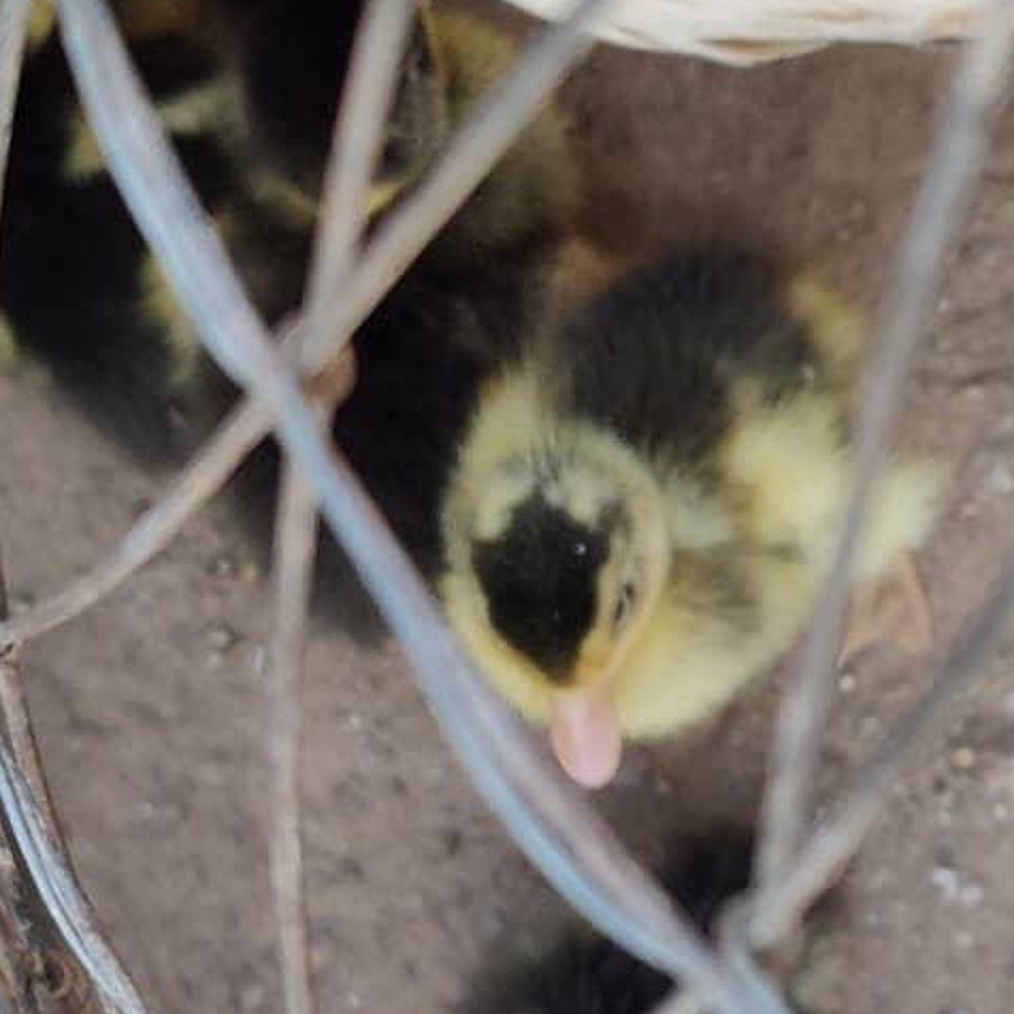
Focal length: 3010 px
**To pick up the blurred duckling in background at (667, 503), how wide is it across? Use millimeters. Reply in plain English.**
The span of the blurred duckling in background at (667, 503) from edge to edge is 71mm.

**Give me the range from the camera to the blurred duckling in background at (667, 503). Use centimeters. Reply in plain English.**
Seen from the camera, the blurred duckling in background at (667, 503) lies at a depth of 43.1cm.

